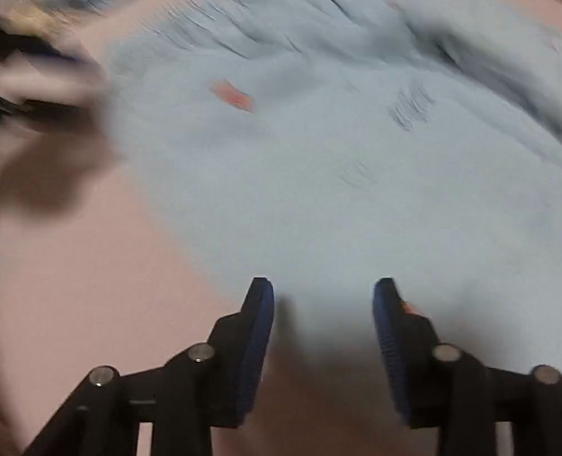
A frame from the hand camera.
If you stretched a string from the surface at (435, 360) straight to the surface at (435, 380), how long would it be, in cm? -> roughly 0.5 centimeters
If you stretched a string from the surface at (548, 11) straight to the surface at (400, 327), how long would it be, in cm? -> roughly 33.2 centimeters
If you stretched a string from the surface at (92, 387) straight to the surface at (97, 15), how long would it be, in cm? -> roughly 46.6 centimeters
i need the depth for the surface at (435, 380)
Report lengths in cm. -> I'd estimate 6.9 centimeters.
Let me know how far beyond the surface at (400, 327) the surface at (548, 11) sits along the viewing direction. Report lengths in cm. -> 10.7 centimeters more distance.
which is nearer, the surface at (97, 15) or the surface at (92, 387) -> The surface at (92, 387) is nearer the lens.
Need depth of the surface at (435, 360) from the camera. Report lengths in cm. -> Its depth is about 7.2 centimeters.
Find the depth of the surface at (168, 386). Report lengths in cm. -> Approximately 7.1 centimeters.
